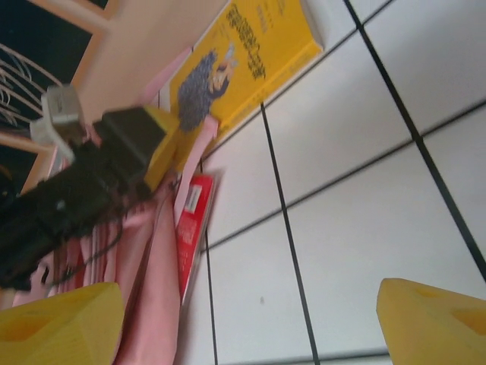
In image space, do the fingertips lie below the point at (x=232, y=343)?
No.
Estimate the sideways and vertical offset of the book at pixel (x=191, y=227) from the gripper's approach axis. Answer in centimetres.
Left by 5.3 centimetres and down by 9.8 centimetres.
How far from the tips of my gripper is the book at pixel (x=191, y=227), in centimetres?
21.2 centimetres.
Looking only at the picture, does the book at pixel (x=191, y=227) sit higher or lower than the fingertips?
Higher.
